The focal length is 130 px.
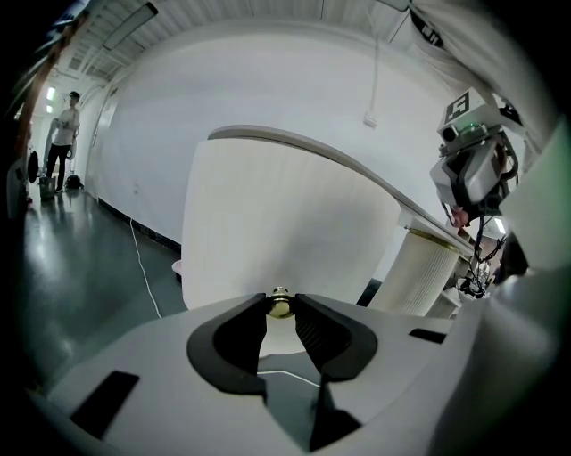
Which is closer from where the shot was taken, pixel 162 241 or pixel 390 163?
pixel 390 163

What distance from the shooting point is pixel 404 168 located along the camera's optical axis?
708 mm

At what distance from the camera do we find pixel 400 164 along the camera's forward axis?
706mm

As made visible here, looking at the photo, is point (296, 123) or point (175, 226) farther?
point (175, 226)

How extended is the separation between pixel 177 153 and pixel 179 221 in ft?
1.719

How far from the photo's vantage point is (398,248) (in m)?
0.807

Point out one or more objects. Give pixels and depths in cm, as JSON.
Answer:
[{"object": "knob", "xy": [281, 305], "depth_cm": 10.1}]

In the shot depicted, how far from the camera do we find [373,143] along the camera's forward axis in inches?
27.43

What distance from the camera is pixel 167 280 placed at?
68.6cm

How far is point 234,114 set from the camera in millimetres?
712

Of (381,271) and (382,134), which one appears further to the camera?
(381,271)

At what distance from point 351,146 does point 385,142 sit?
0.893 ft

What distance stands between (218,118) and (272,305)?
112.4cm

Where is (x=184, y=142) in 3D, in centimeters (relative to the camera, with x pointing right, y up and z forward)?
(-74.6, 63.8, 76.5)

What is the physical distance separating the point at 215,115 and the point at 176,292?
119.9cm

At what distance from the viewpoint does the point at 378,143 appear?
2.274 ft

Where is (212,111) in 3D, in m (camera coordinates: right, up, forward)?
(-0.510, 0.832, 0.710)

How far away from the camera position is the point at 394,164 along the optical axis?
0.710 m
